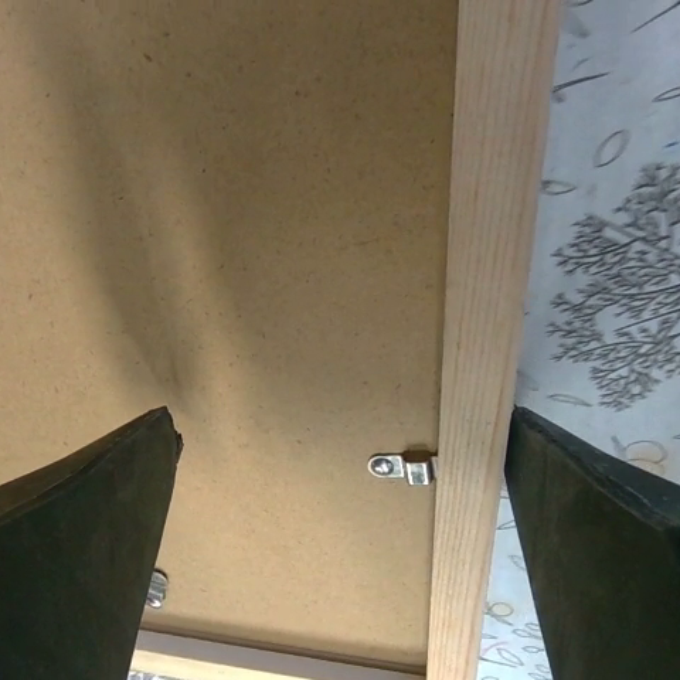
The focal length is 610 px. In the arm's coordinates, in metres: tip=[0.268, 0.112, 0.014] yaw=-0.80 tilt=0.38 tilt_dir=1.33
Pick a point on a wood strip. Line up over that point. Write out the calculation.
Wood strip: at (507, 29)
Where the gripper would land: (344, 400)
Offset right in the image ≈ 0.030 m
Offset up in the image ≈ 0.085 m
Image right, in the arm's axes = (cos(yaw), sin(yaw)) = (cos(-0.80), sin(-0.80)) = (0.697, -0.717)
Image up, in the arm's axes = (-sin(yaw), cos(yaw)) = (0.717, 0.697)
Move = offset right × image right + offset up × image up = 0.030 × (0.697, -0.717) + 0.085 × (0.717, 0.697) = (0.082, 0.038) m
Goal = tip + move = (0.268, 0.112) + (0.082, 0.038) = (0.350, 0.150) m
Distance to move = √(0.082² + 0.038²) = 0.090 m
Lined up before moving (within 0.02 m)? 0.090 ≥ 0.02, so no
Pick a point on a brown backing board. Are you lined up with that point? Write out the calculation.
Brown backing board: at (89, 204)
Where the gripper would land: (344, 400)
Offset right in the image ≈ -0.059 m
Offset up in the image ≈ 0.048 m
Image right, in the arm's axes = (cos(yaw), sin(yaw)) = (cos(-0.80), sin(-0.80)) = (0.697, -0.717)
Image up, in the arm's axes = (-sin(yaw), cos(yaw)) = (0.717, 0.697)
Move = offset right × image right + offset up × image up = -0.059 × (0.697, -0.717) + 0.048 × (0.717, 0.697) = (-0.007, 0.076) m
Goal = tip + move = (0.268, 0.112) + (-0.007, 0.076) = (0.261, 0.188) m
Distance to move = √((-0.007)² + 0.076²) = 0.076 m
Lined up (within 0.02 m)? 0.076 ≥ 0.02, so no
